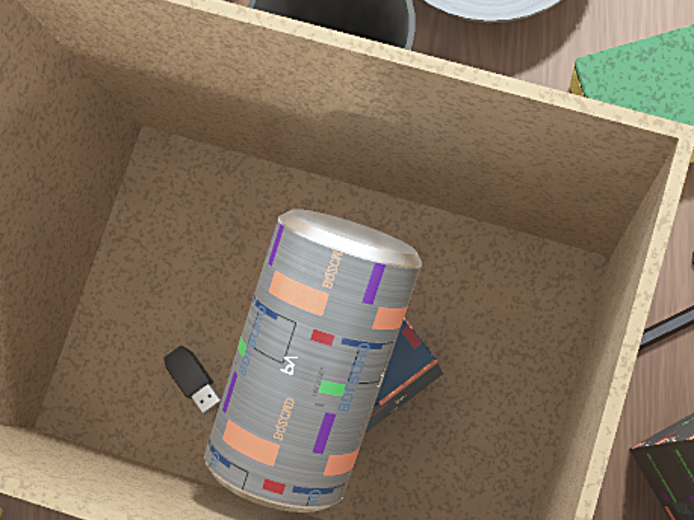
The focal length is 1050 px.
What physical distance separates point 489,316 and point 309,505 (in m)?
0.184

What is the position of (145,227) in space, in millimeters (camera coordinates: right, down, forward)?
(-118, -19, 629)

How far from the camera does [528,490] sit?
0.569 meters

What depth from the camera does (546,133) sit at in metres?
0.421

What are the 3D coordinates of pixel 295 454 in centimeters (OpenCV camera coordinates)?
(-2.2, 8.3, 44.6)

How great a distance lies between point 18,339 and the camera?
0.566 meters

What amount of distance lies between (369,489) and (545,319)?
13.7 cm

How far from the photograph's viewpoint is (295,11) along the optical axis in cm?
58.5

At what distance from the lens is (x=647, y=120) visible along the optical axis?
0.381 meters

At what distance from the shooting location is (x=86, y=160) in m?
0.584

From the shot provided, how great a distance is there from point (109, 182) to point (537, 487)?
0.984 feet

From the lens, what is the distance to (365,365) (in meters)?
0.446

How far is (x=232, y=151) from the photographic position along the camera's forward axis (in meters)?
0.631
